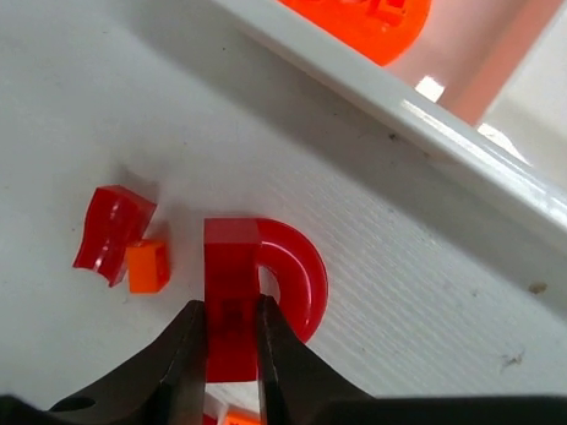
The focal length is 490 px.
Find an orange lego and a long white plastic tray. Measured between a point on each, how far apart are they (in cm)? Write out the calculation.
Orange lego: at (147, 255), depth ≈ 15.7 cm
Long white plastic tray: at (529, 41), depth ≈ 11.8 cm
Difference in the image plane ≈ 11.5 cm
Depth difference = 15.7 - 11.8 = 3.9 cm
Total distance = √(difference in the image plane² + depth difference²) = √(11.5² + 3.9²) = 12.1 cm
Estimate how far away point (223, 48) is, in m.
0.158
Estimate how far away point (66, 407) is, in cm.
7.1
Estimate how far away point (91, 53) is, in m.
0.162
